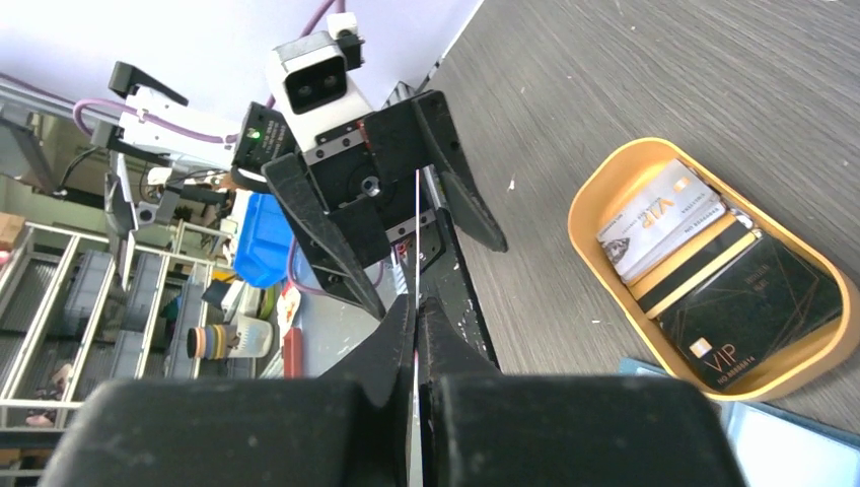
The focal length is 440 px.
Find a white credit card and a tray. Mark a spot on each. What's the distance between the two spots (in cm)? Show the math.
White credit card: at (670, 200), depth ≈ 32.0 cm
Tray: at (637, 161), depth ≈ 34.1 cm
Offset across the image ≈ 3.5 cm
Depth offset = 34.1 - 32.0 = 2.1 cm
Distance = sqrt(offset across the image^2 + depth offset^2) = sqrt(3.5^2 + 2.1^2) = 4.1 cm
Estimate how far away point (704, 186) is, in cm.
30.0
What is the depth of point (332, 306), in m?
0.82
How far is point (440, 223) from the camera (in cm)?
58.3
